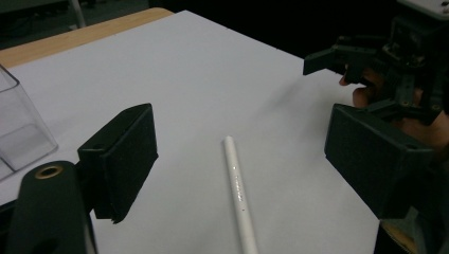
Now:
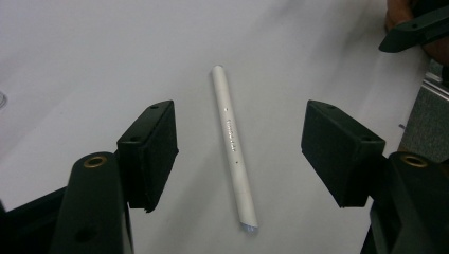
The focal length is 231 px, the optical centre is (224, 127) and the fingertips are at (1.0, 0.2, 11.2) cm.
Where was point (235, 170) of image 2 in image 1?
[241, 217]
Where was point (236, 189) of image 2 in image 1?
[242, 234]
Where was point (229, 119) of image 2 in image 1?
[237, 175]
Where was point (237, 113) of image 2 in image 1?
[244, 173]
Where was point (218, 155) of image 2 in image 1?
[227, 205]
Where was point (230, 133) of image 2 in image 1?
[237, 186]
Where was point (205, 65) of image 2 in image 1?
[218, 136]
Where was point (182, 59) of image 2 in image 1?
[199, 131]
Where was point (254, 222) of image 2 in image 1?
out of view
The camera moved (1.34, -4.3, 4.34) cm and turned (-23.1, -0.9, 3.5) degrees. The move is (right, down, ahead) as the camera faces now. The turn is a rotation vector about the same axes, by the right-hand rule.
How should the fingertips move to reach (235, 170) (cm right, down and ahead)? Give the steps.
Same point in image 1: (241, 217)
Lens distortion: small
Corrected for the turn = (241, 217) rotated by (23.1, 0.9, -3.5) degrees = (246, 119)
Parallax in y = 119 - 170 = -51 px
Pixels from centre = 119 - 127 = -8 px
Depth = (focal length · move down - pixels from centre · move ahead) / parallax = (231 · (-4.3) - (-8) · 4.34) / (-51) = (-993.3 - (-34.72)) / (-51) = -958.58 / (-51) = 18.8 cm
Right of the camera = (x - centre x) · depth / focal length = (235 - 224) · 18.8 / 231 = 0.9 cm
Down from the camera = (y - centre y) · depth / focal length = (170 - 127) · 18.8 / 231 = 3.5 cm
Offset = (right, down, depth) - fingertips = (0.9, 3.5, 18.8) - (1.0, 0.2, 11.2) = (-0.1, 3.3, 7.6) cm
If I closed now, would that point be between the fingertips? no
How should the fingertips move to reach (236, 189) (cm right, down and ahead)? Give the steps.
Same point in image 1: (242, 234)
Lens distortion: small
Corrected for the turn = (242, 234) rotated by (23.1, 0.9, -3.5) degrees = (247, 133)
Parallax in y = 133 - 189 = -56 px
Pixels from centre = 133 - 127 = 6 px
Depth = (focal length · move down - pixels from centre · move ahead) / parallax = (231 · (-4.3) - 6 · 4.34) / (-56) = (-993.3 - 26.04) / (-56) = -1019.34 / (-56) = 18.2 cm
Right of the camera = (x - centre x) · depth / focal length = (236 - 224) · 18.2 / 231 = 0.9 cm
Down from the camera = (y - centre y) · depth / focal length = (189 - 127) · 18.2 / 231 = 4.9 cm
Offset = (right, down, depth) - fingertips = (0.9, 4.9, 18.2) - (1.0, 0.2, 11.2) = (-0.1, 4.7, 7.0) cm
If I closed now, would that point be between the fingertips? no
